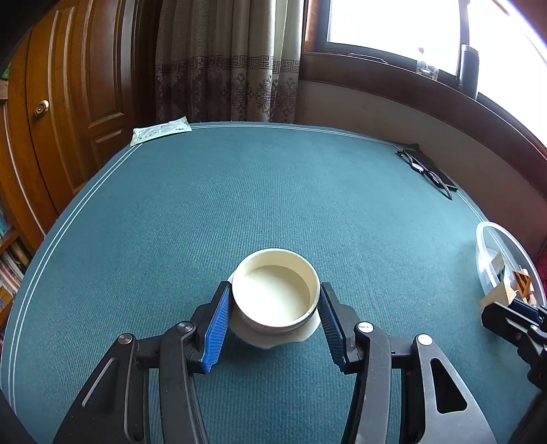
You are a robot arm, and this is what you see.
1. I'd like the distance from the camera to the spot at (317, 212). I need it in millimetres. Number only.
228
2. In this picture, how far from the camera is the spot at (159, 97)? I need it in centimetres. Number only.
63.9
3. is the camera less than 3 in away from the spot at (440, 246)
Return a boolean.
false
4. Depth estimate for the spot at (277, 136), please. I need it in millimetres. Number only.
396
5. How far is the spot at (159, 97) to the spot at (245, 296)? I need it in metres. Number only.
0.912
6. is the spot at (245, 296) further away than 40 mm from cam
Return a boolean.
true
